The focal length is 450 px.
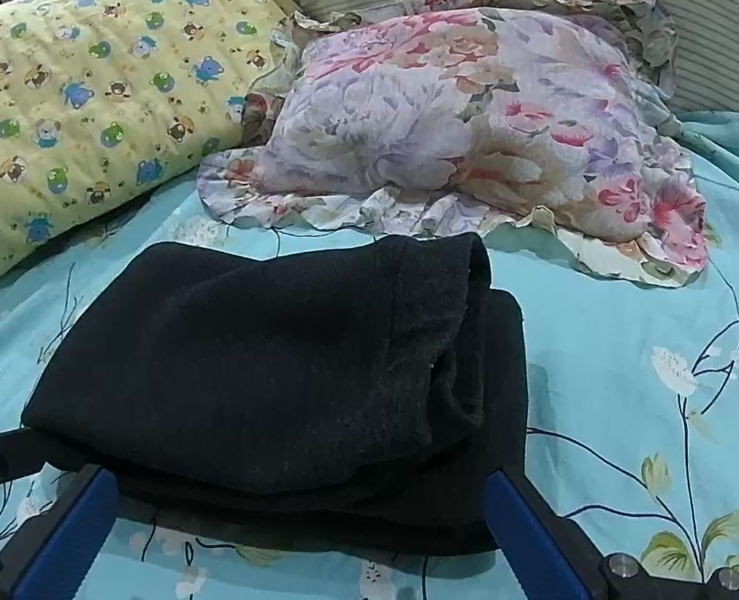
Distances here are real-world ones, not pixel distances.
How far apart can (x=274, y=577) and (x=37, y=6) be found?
0.655 metres

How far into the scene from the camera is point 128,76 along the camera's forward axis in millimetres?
407

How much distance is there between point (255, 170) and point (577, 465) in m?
0.398

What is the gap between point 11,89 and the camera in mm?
333

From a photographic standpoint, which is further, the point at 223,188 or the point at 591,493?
the point at 223,188

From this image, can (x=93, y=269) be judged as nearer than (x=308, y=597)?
No

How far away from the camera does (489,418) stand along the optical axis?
0.522 feet

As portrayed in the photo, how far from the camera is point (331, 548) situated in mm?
173

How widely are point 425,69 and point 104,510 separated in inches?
16.02

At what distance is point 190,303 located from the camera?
0.699 ft

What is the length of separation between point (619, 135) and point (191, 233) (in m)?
0.393

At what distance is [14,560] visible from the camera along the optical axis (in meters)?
0.054

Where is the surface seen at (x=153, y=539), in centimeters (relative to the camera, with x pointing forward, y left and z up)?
(17.6, 10.1, -11.5)

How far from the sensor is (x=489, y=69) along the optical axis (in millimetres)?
344

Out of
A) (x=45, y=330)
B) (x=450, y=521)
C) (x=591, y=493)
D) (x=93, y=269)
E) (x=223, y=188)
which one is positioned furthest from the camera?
(x=223, y=188)

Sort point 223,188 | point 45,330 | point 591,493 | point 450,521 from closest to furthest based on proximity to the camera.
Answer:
point 450,521 → point 591,493 → point 45,330 → point 223,188

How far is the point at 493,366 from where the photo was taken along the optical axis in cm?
17.7

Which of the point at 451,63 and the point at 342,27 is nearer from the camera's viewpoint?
the point at 451,63

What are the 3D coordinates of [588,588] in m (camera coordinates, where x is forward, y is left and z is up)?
(0.065, -0.044, -0.052)

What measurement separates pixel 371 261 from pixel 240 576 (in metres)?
0.148

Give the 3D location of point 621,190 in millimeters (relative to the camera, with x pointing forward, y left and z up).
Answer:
(301, -195, 86)

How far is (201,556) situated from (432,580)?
0.341 feet

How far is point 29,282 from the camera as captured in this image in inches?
14.68
